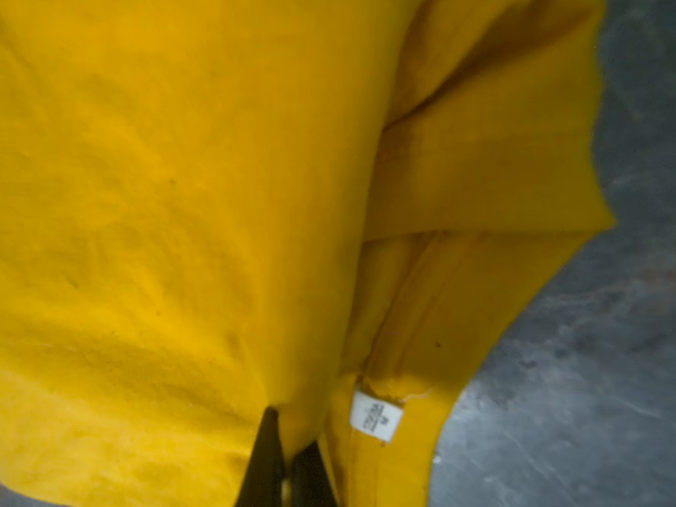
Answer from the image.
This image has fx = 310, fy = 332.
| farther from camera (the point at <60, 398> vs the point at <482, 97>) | The point at <60, 398> |
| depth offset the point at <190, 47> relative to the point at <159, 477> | -6 cm |
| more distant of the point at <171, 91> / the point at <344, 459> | The point at <344, 459> |
